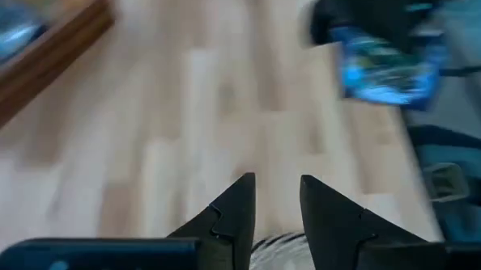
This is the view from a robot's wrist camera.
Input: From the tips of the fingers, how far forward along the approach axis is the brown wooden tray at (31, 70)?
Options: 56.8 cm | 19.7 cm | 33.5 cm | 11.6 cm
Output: 19.7 cm
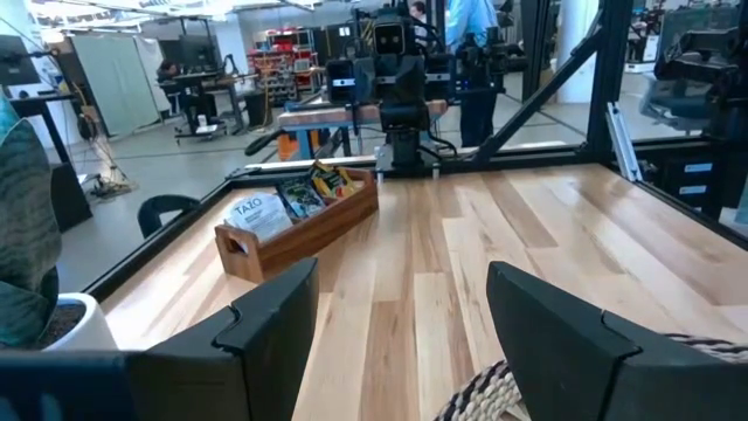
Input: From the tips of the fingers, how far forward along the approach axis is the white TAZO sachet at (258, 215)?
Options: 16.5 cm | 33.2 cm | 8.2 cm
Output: 33.2 cm
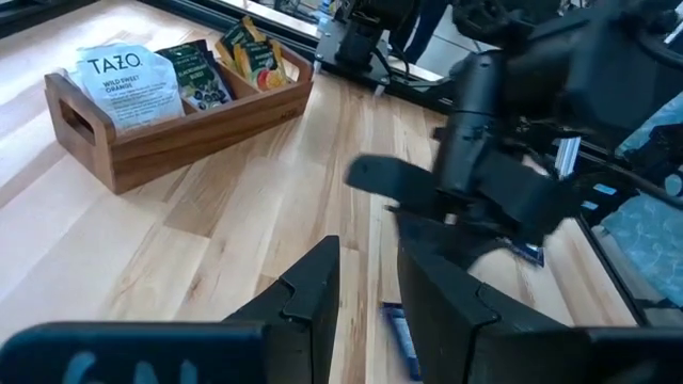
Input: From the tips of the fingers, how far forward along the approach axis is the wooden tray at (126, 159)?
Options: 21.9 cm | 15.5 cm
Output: 15.5 cm
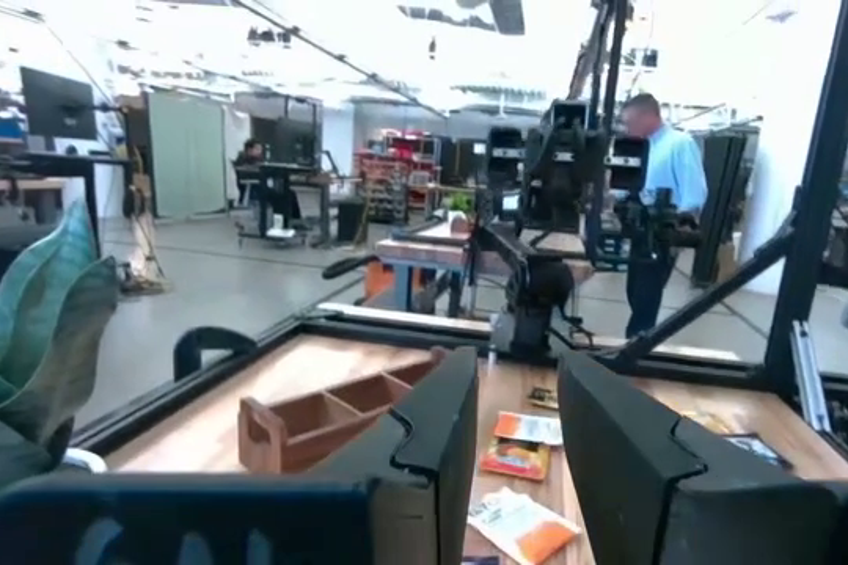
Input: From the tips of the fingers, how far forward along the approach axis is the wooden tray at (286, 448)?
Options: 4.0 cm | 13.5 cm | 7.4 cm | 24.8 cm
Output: 24.8 cm
